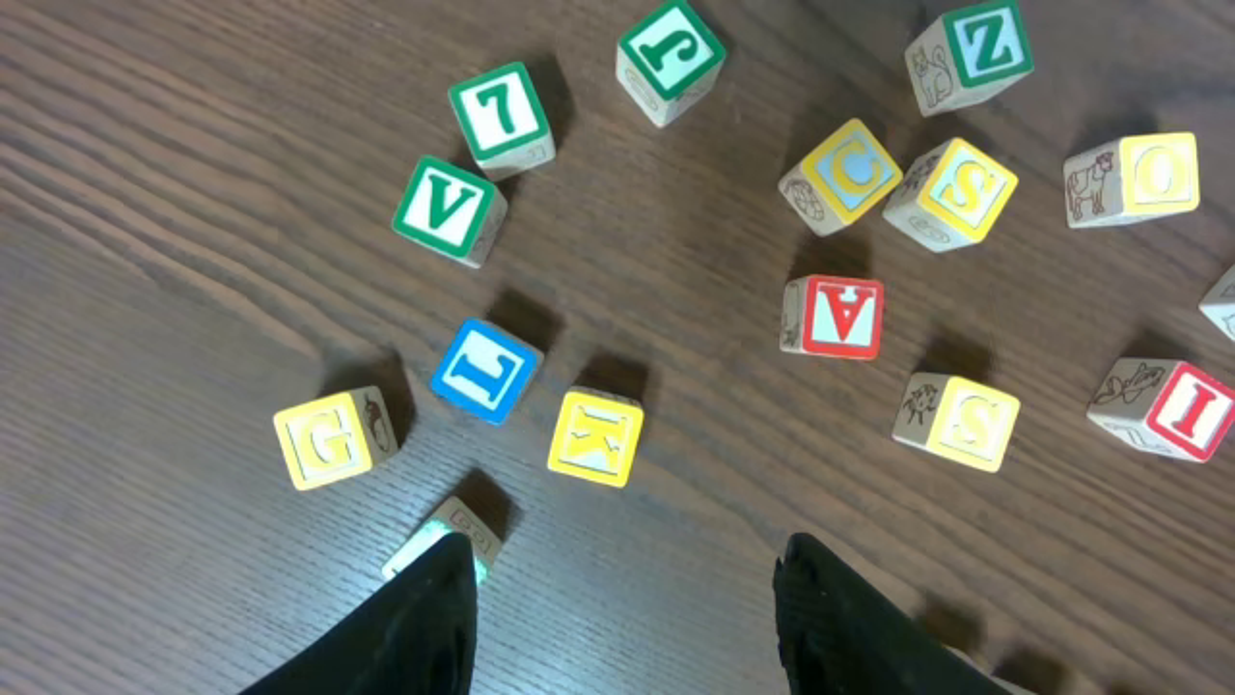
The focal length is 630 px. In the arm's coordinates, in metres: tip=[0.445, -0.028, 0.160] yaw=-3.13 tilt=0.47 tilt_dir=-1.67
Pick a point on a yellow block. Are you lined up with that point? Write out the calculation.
Yellow block: pixel (599, 417)
Spot straight below the gripper: (598, 445)
Error right in the picture ≈ 0.000 m
Error up in the picture ≈ 0.010 m
Picture right, in the arm's axes = (cos(yaw), sin(yaw)) = (cos(-3.13), sin(-3.13)) = (-1.000, -0.012)
Picture up, in the arm's axes = (-sin(yaw), cos(yaw)) = (0.012, -1.000)
Move = error right × picture right + error up × picture up = 0.000 × (-1.000, -0.012) + 0.010 × (0.012, -1.000) = (0.000, -0.010) m
New position = tip + move = (0.445, -0.028) + (0.000, -0.010) = (0.445, -0.038) m
Distance to move = √(0.000² + (-0.010)²) = 0.010 m
Lined up (within 0.02 m)? 0.010 < 0.02, so yes
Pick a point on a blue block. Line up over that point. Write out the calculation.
Blue block: pixel (491, 363)
Spot straight below the gripper: (598, 445)
Error right in the picture ≈ -0.040 m
Error up in the picture ≈ 0.029 m
Picture right, in the arm's axes = (cos(yaw), sin(yaw)) = (cos(-3.13), sin(-3.13)) = (-1.000, -0.012)
Picture up, in the arm's axes = (-sin(yaw), cos(yaw)) = (0.012, -1.000)
Move = error right × picture right + error up × picture up = -0.040 × (-1.000, -0.012) + 0.029 × (0.012, -1.000) = (0.040, -0.029) m
New position = tip + move = (0.445, -0.028) + (0.040, -0.029) = (0.485, -0.057) m
Distance to move = √(0.040² + (-0.029)²) = 0.049 m
Lined up already (within 0.02 m)? 0.049 ≥ 0.02, so no
